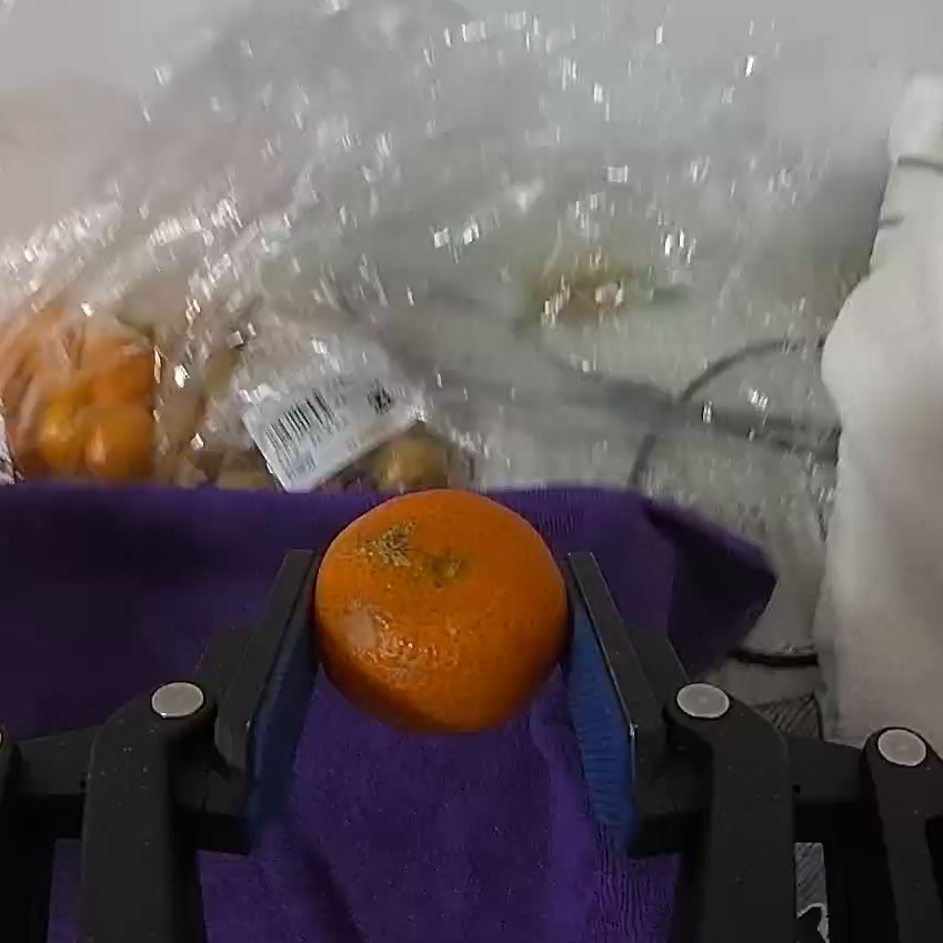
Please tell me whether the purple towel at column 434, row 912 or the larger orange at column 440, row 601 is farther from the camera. the purple towel
